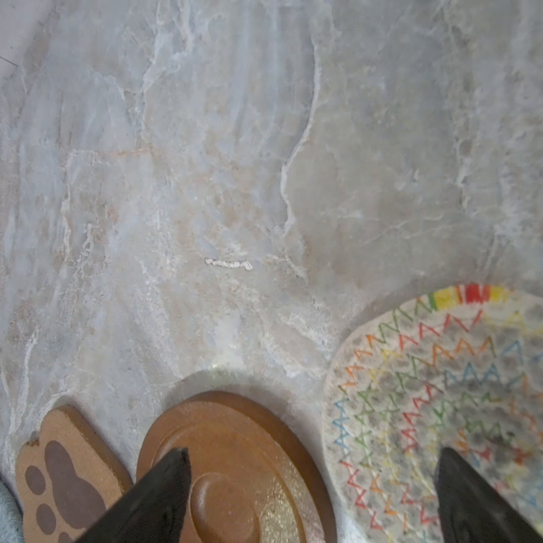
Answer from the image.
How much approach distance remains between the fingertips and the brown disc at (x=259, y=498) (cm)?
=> 2.3cm.
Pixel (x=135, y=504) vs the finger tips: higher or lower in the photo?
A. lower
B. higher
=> A. lower
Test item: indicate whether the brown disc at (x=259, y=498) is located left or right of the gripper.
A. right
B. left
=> B. left
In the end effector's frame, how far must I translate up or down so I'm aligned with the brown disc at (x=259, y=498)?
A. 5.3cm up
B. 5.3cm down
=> B. 5.3cm down
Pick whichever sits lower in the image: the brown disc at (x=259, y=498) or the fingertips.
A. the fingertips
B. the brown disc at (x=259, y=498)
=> B. the brown disc at (x=259, y=498)
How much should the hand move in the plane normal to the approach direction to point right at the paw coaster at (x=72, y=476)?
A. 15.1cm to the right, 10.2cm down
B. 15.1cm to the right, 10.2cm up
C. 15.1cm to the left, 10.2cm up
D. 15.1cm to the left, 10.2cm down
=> D. 15.1cm to the left, 10.2cm down
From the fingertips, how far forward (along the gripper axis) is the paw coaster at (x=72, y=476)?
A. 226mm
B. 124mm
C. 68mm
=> C. 68mm
